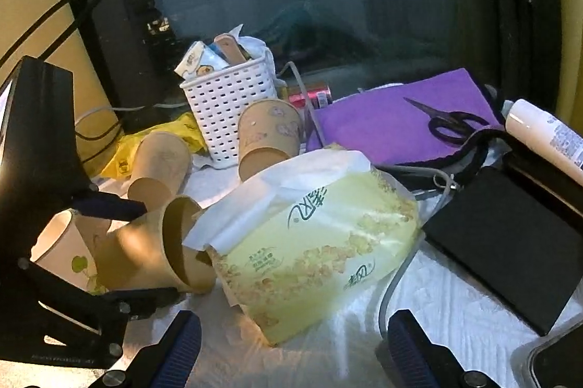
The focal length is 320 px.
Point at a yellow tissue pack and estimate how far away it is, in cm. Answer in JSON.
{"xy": [314, 247], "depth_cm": 16.6}
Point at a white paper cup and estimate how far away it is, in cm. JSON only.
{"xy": [64, 247], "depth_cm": 17.9}
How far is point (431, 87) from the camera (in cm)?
31.3
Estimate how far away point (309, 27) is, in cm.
50.4
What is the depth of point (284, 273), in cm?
15.9
